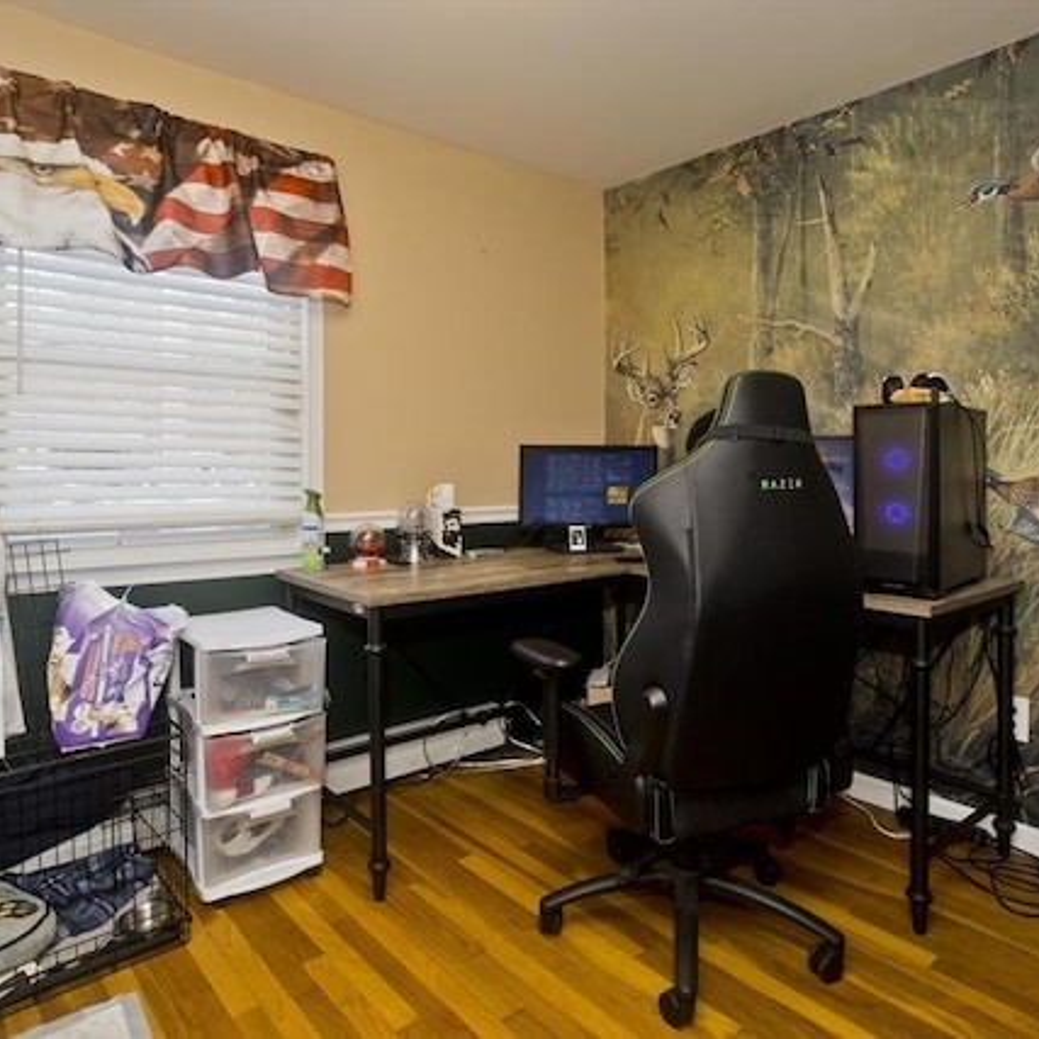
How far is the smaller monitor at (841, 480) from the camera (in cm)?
256.2
